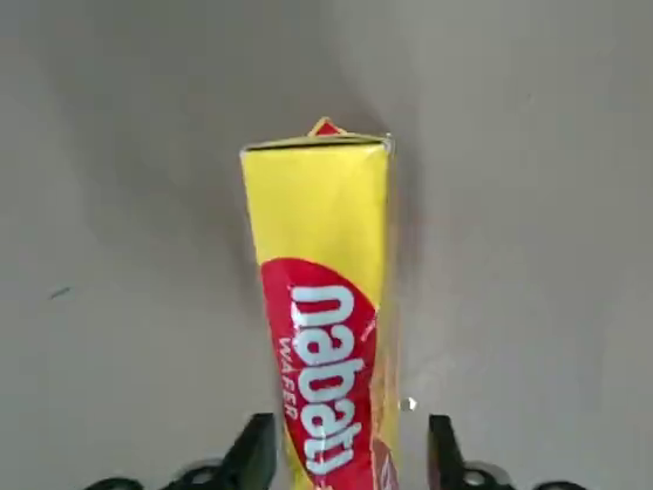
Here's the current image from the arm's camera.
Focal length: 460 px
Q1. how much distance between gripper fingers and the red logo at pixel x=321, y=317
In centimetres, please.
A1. 5.9 centimetres

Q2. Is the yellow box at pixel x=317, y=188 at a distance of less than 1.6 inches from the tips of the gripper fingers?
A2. nope

